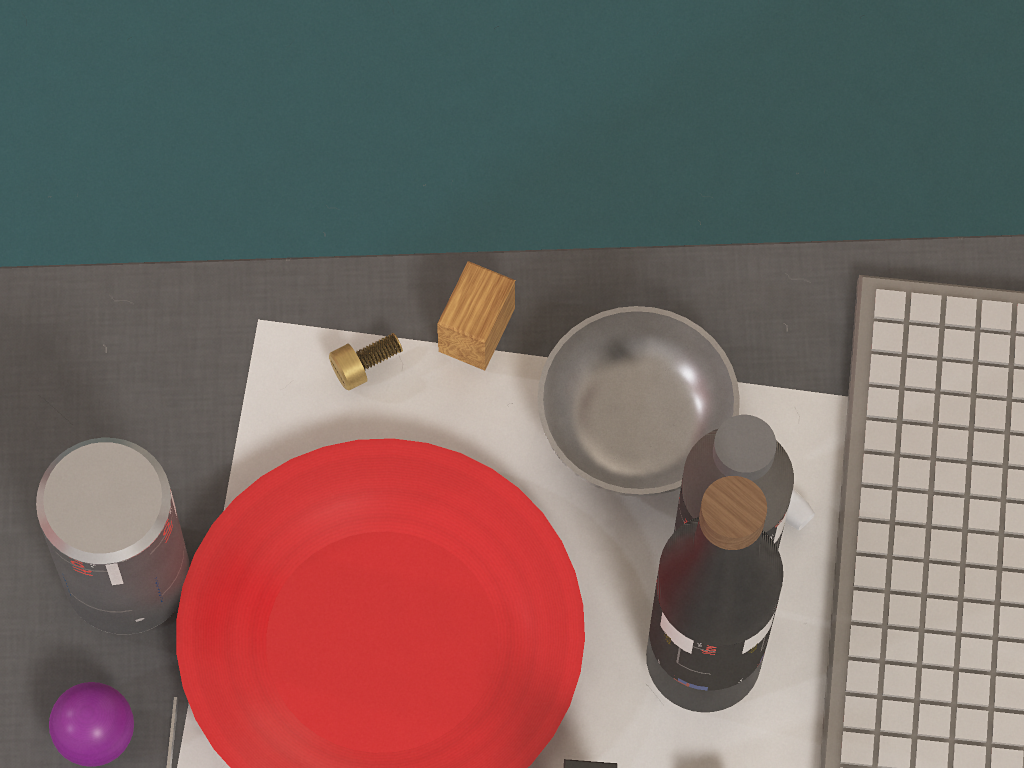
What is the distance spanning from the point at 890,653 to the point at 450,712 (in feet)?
0.748

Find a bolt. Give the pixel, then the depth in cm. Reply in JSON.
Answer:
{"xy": [361, 360], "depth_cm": 177.8}

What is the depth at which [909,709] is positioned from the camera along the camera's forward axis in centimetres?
170.6

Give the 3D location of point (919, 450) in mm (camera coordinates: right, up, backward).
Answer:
(214, -35, -1758)

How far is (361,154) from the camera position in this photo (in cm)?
263.7

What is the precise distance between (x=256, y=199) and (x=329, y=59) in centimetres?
13.5

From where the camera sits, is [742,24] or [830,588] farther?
[742,24]

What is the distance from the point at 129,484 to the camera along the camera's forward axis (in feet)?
5.371

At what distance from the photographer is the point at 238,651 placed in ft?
5.653

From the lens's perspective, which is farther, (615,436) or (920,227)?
(920,227)

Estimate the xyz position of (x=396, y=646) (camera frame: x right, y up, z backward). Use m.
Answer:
(-0.060, -0.136, -1.730)

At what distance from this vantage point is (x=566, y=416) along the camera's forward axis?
5.812 feet

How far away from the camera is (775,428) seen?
1.781 m

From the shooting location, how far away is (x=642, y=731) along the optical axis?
1718mm

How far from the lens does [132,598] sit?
1680mm

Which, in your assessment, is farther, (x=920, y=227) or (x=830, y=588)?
(x=920, y=227)

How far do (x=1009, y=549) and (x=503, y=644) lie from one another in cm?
26.8

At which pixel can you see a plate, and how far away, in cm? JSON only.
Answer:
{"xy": [380, 616], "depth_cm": 173.6}

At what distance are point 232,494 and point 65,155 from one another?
92.5 centimetres
